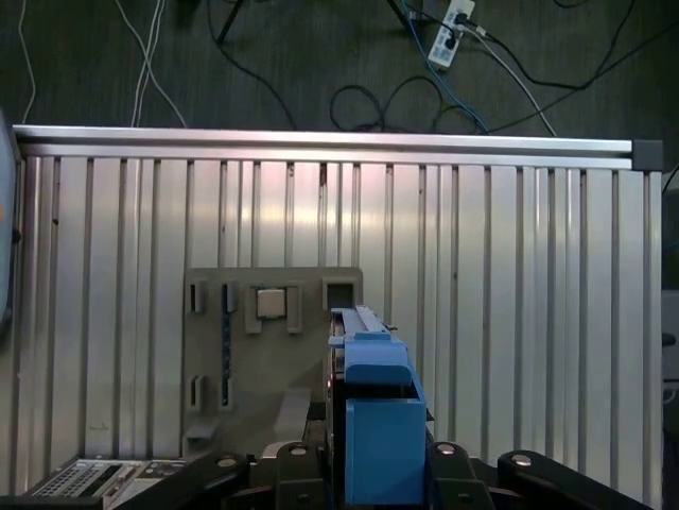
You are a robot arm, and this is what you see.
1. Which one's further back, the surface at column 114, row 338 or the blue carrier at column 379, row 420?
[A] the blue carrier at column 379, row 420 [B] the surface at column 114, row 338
B
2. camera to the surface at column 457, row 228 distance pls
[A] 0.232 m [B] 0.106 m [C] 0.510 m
C
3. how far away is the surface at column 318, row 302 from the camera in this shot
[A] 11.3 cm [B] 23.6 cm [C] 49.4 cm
C
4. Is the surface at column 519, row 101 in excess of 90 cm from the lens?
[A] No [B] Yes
B
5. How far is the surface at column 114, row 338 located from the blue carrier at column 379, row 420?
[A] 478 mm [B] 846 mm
A
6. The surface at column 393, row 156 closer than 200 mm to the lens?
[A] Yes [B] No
B
